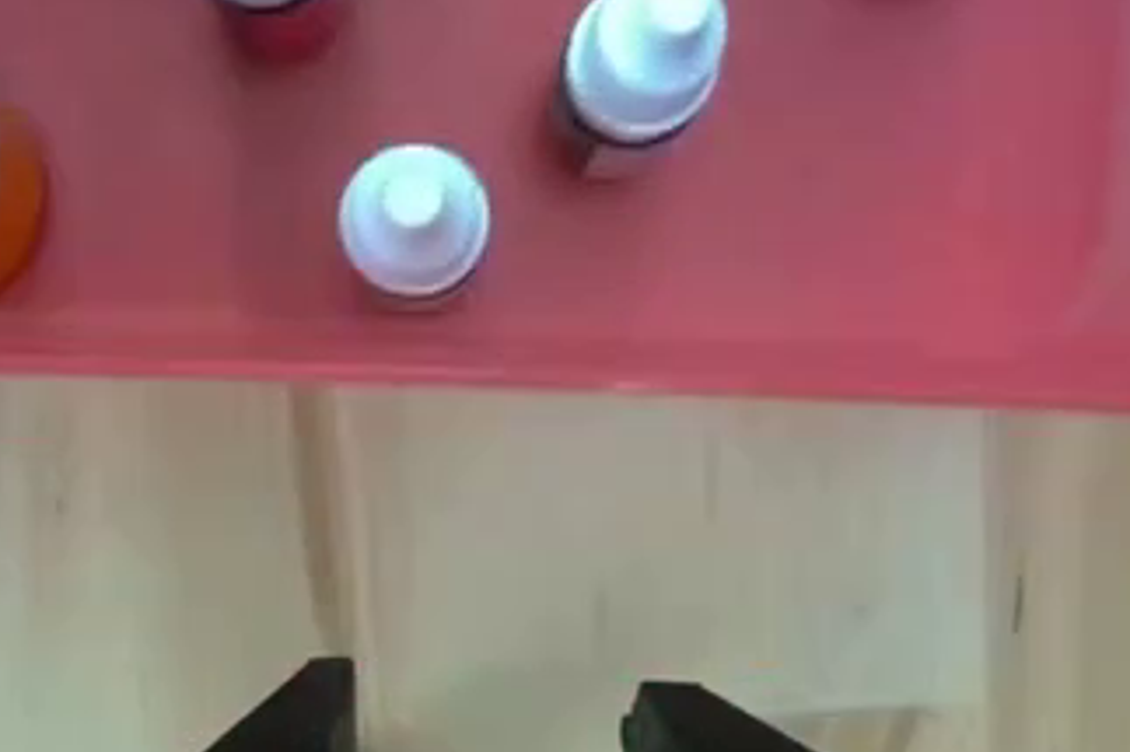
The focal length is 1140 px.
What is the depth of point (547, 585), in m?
0.174
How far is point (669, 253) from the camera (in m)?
0.167
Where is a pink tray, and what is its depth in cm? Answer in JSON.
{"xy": [1086, 176], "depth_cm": 16.5}
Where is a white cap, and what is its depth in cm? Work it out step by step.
Location: (645, 50)
Edge pixels: (574, 34), (717, 69)
Apparent span = √((717 − 574)² + (69 − 34)²) = 147 px
Real span ≈ 1.7 cm
Distance from the camera = focal length × real span / apparent span = 1140 × 1.7 / 147 = 13.2 cm
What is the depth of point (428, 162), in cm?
12.4
